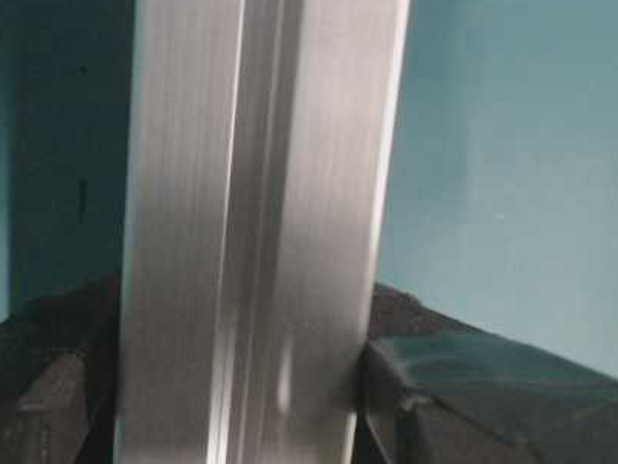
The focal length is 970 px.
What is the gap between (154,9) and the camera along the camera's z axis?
108 mm

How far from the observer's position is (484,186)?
0.588 ft

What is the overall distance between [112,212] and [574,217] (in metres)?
0.08

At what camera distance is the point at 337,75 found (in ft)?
0.36

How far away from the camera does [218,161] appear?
4.40 inches

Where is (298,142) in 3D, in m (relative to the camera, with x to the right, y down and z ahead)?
(-0.001, -0.010, 0.111)

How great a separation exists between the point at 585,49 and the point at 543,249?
0.121ft

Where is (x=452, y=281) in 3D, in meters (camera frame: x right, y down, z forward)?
(0.027, 0.009, 0.184)

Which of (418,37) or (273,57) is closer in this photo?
(273,57)

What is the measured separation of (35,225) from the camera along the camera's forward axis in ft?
0.56

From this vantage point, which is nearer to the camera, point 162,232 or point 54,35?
point 162,232

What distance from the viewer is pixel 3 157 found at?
0.547 feet

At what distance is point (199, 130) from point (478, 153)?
0.08 m

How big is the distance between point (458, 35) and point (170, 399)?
88mm

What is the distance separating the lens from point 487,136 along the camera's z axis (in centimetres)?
17.7

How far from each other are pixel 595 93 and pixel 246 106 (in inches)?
3.38

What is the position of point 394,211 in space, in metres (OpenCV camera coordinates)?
(0.015, -0.004, 0.179)

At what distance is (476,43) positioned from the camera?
0.17 meters

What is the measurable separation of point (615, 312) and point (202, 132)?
0.11 m

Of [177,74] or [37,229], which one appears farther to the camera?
[37,229]

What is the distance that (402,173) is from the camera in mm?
177
